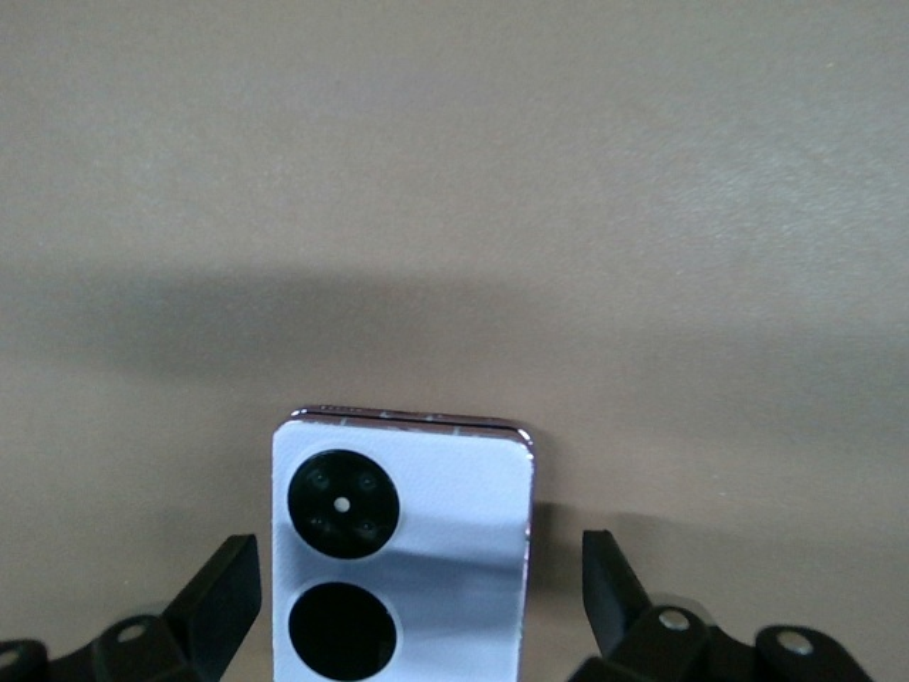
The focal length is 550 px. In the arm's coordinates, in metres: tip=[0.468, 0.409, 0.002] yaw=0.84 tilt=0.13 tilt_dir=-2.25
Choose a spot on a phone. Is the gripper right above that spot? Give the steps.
Phone: pixel (405, 561)
Where the gripper would land: (421, 543)
Offset right in the picture ≈ -0.001 m
Offset up in the picture ≈ 0.003 m
Picture right, in the arm's axes = (cos(yaw), sin(yaw)) = (cos(0.84), sin(0.84)) = (0.667, 0.745)
Picture up, in the arm's axes = (-sin(yaw), cos(yaw)) = (-0.745, 0.667)
Move = offset right × picture right + offset up × picture up = -0.001 × (0.667, 0.745) + 0.003 × (-0.745, 0.667) = (-0.003, 0.001) m
New position = tip + move = (0.468, 0.409) + (-0.003, 0.001) = (0.465, 0.410) m
Distance to move = √((-0.003)² + 0.001²) = 0.003 m
Lined up (within 0.02 m)? 0.003 < 0.02, so yes
